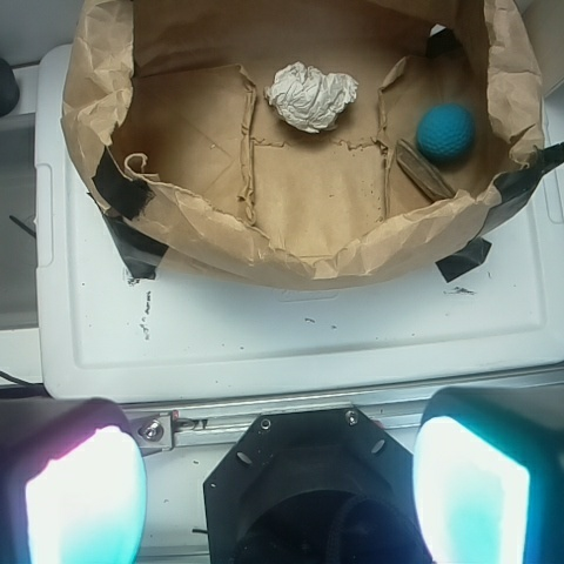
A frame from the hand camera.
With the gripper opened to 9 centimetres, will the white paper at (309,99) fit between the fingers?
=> yes
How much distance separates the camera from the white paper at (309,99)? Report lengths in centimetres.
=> roughly 26.8 centimetres
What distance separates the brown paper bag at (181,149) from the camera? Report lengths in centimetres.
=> roughly 30.5 centimetres
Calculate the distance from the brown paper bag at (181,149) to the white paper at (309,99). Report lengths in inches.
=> roughly 4.2 inches
